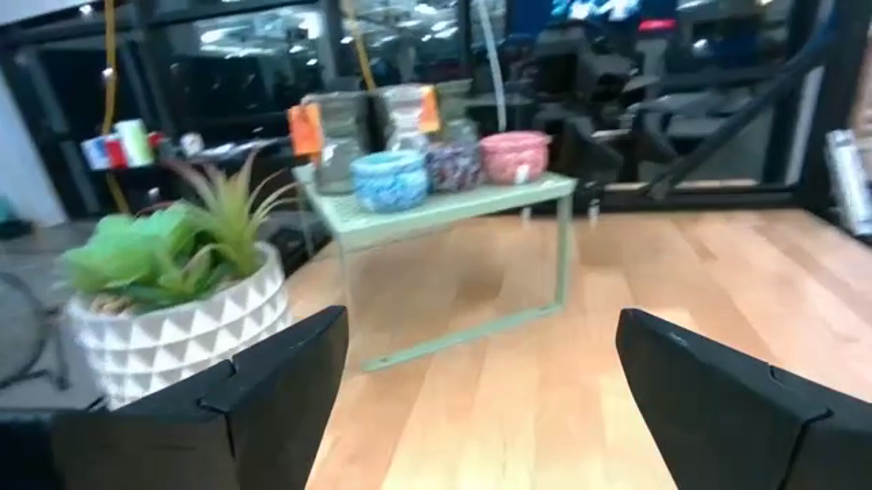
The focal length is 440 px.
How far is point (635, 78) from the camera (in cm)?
51.7
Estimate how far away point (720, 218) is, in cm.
64.5
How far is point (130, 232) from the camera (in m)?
0.286
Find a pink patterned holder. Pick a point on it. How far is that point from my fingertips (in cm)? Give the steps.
Where the fingertips would meet: at (480, 327), depth ≈ 11.0 cm
Pink patterned holder: at (515, 149), depth ≈ 39.1 cm
Forward = object depth − fingertip depth = 39.1 − 11.0 = 28.1 cm
Right of the fingertips ≈ 5.7 cm
Down from the fingertips ≈ -10.9 cm
Total distance = √(forward² + right² + down²) = √(28.1² + 5.7² + (-10.9)²) = 30.7 cm
